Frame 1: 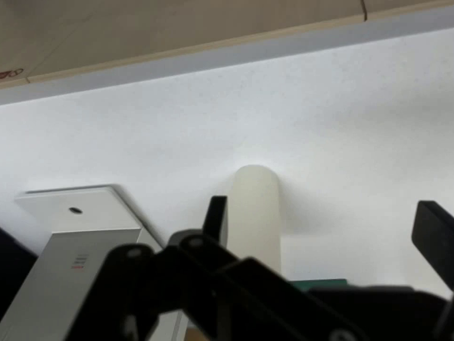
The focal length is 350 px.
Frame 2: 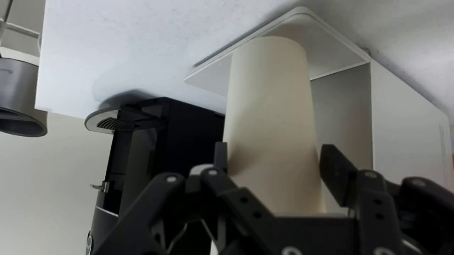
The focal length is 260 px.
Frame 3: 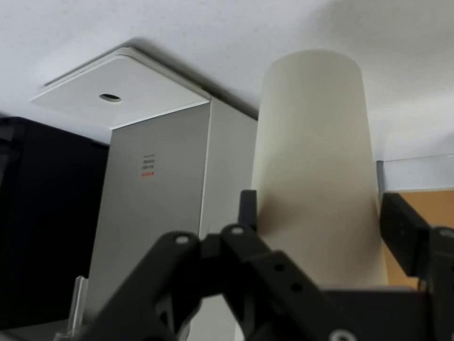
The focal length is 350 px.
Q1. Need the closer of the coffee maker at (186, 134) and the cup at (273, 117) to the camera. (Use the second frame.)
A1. cup

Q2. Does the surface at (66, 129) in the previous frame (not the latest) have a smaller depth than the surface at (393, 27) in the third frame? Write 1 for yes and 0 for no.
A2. 0

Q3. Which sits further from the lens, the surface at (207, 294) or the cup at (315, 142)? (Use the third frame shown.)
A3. cup at (315, 142)

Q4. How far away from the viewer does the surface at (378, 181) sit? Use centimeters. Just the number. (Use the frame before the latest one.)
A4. 11.8

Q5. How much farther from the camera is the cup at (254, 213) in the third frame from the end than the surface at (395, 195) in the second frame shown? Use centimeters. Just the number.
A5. 28.5

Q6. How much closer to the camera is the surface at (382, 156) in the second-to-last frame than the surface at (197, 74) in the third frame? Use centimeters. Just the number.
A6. 11.9

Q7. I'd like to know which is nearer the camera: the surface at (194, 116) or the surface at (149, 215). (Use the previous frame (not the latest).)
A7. surface at (149, 215)

